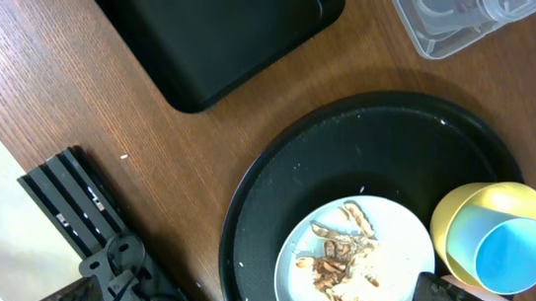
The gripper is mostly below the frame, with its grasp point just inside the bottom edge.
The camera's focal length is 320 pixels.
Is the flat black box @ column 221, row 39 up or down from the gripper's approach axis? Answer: It's up in the gripper's frame.
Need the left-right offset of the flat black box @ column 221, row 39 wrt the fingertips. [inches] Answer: Maybe 1.6 inches left.
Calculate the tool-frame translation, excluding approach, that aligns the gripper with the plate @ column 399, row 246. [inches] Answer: Move the gripper 6.4 inches right and 6.5 inches down.
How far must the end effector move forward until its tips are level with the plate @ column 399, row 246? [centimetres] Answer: Around 23.4 centimetres forward.
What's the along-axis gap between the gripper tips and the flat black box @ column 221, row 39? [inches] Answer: 10.9 inches more.
